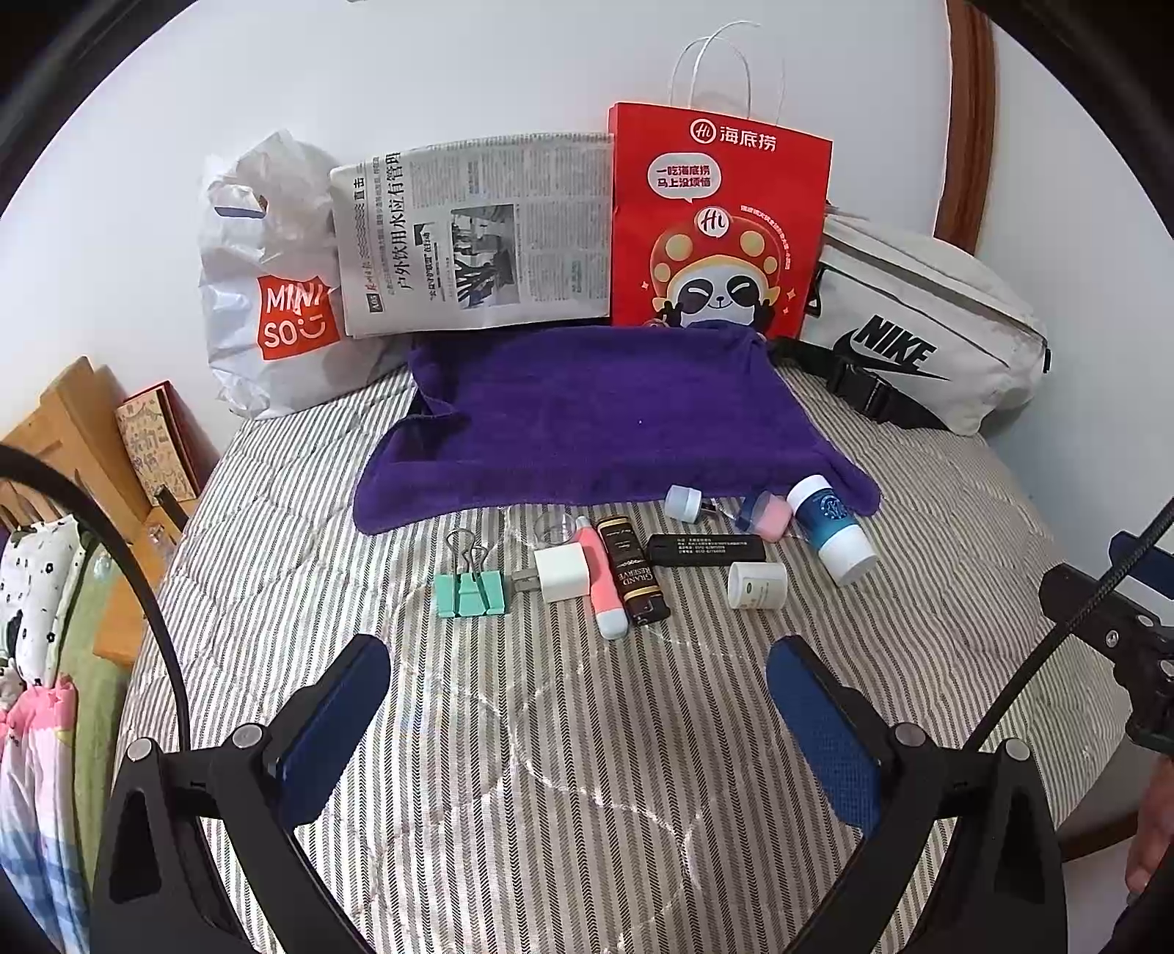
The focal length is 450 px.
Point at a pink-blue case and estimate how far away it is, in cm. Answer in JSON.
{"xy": [767, 514], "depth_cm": 29.0}
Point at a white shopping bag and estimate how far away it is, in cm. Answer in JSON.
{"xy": [271, 294], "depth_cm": 31.7}
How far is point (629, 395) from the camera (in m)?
0.407
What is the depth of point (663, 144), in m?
0.309
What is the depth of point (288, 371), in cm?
36.9
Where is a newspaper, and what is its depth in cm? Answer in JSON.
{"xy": [477, 235], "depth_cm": 36.6}
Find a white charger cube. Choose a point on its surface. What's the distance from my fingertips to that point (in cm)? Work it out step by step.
Where the fingertips would meet: at (577, 626), depth ≈ 13.1 cm
White charger cube: at (561, 574), depth ≈ 25.5 cm
Forward = object depth − fingertip depth = 25.5 − 13.1 = 12.4 cm
Right of the fingertips ≈ -0.9 cm
Down from the fingertips ≈ 0.2 cm
Total distance = √(forward² + right² + down²) = √(12.4² + (-0.9)² + 0.2²) = 12.4 cm
